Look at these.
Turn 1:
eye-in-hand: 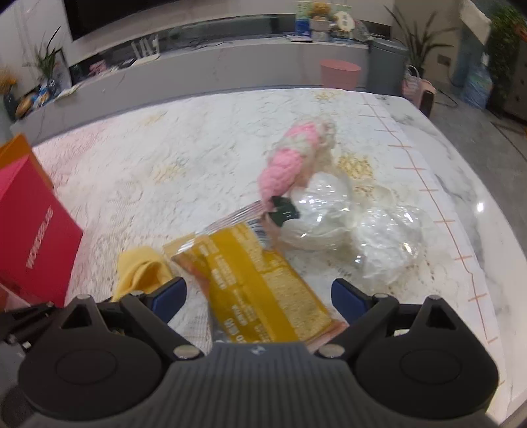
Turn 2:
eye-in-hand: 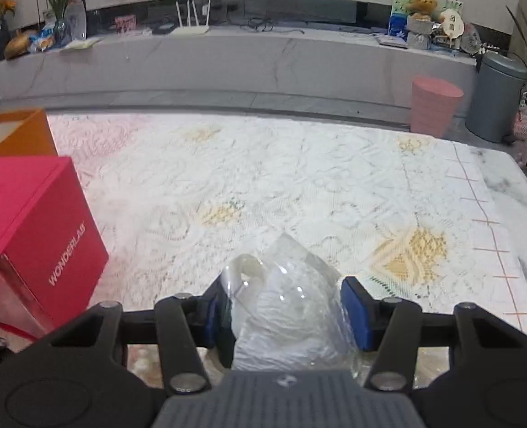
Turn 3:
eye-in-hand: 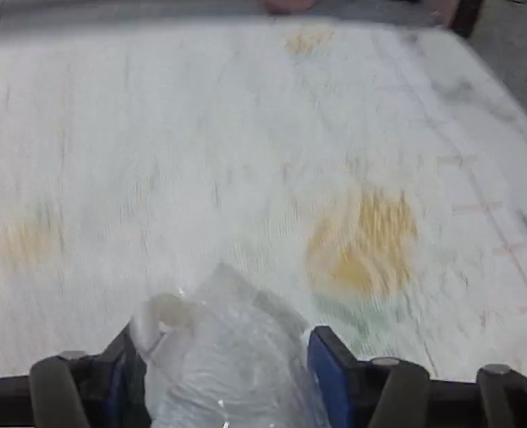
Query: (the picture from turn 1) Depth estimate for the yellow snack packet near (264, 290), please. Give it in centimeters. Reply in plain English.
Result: 14.6 cm.
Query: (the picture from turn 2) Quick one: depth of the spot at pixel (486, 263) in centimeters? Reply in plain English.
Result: The depth is 29.5 cm.
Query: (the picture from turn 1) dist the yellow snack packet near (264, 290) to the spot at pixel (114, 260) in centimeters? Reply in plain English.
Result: I'd say 15.5 cm.
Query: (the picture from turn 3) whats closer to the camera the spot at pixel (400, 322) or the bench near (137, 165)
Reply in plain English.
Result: It looks like the spot at pixel (400, 322) is nearer.
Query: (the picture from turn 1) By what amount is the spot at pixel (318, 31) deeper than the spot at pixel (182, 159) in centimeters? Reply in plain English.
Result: Close to 88.6 cm.
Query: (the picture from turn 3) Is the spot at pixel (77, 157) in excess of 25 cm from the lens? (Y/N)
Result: Y
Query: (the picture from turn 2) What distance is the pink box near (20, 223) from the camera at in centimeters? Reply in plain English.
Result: Maybe 18.4 cm.
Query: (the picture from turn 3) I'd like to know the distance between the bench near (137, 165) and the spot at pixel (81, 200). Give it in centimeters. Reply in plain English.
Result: I get 4.4 cm.
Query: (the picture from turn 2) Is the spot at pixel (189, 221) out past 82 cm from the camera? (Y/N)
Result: N
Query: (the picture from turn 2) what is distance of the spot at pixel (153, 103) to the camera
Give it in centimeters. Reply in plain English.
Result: Maybe 157.5 cm.
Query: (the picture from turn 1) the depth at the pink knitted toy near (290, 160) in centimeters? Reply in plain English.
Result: It's 16.5 cm away.
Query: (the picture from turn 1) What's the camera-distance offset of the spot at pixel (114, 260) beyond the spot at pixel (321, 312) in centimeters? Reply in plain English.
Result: It's 5.8 cm farther away.
